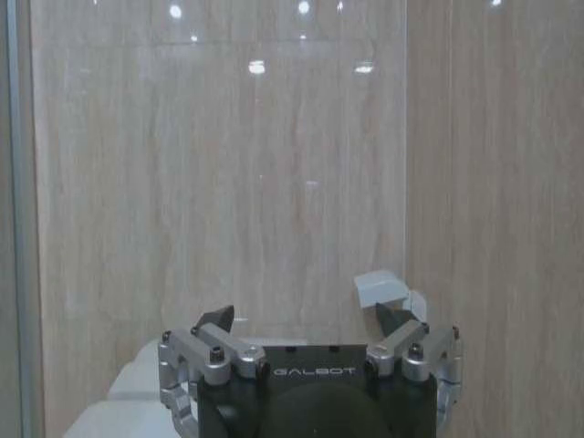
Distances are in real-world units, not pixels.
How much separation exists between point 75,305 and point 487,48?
1056mm

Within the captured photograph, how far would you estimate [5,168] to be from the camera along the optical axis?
0.776 meters

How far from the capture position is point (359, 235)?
765 mm

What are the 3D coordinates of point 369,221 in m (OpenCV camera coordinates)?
(0.191, -0.006, 0.763)

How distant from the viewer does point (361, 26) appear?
76.8 cm

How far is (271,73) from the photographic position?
78.3 centimetres

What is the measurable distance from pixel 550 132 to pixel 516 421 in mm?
274

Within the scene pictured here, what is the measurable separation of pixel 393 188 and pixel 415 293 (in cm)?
20.8

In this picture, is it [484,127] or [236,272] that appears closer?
[484,127]

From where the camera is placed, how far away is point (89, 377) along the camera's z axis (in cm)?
82.1

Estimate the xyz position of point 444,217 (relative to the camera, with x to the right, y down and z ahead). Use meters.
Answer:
(0.285, -0.009, 0.558)

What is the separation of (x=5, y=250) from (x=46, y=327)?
0.185 m

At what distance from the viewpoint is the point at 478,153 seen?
456 millimetres

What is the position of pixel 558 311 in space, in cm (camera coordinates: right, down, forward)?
(28.6, 7.1, 31.7)

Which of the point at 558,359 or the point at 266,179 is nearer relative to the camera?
the point at 558,359

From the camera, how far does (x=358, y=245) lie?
766 millimetres

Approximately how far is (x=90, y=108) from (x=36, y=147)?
17.2 centimetres

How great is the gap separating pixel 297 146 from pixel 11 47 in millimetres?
777

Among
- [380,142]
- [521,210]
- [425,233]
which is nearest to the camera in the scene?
[521,210]

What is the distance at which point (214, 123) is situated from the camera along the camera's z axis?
794 millimetres

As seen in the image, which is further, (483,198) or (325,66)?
(325,66)

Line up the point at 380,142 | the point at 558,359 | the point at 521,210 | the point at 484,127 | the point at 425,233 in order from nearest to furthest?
1. the point at 558,359
2. the point at 521,210
3. the point at 484,127
4. the point at 425,233
5. the point at 380,142

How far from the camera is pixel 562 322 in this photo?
0.312 m
